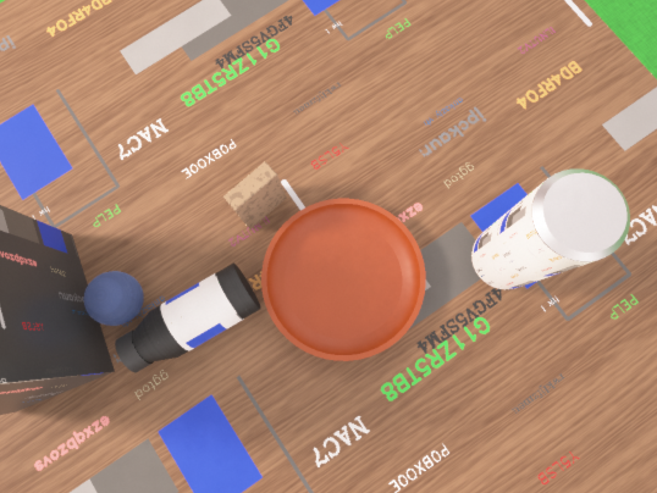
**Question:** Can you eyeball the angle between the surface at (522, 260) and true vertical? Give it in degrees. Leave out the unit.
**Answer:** 0

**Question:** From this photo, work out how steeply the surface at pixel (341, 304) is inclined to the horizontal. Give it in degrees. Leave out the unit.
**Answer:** 0

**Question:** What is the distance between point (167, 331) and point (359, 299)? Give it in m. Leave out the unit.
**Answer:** 0.149

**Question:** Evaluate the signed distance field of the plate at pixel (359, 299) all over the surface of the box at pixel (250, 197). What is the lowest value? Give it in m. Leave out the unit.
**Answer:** 0.020

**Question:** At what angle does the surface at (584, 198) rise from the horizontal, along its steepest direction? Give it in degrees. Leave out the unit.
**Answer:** 0

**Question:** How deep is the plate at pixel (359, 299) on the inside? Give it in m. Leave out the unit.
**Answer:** 0.014

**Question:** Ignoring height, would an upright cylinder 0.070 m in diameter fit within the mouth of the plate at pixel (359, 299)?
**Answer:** yes

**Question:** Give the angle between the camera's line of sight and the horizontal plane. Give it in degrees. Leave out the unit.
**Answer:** 78

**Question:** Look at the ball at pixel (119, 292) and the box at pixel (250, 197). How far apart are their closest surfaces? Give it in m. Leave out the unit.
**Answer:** 0.095

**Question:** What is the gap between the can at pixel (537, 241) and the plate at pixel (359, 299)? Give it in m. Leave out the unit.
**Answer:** 0.041

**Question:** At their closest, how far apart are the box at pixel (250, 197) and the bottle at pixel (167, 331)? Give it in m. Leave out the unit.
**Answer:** 0.034

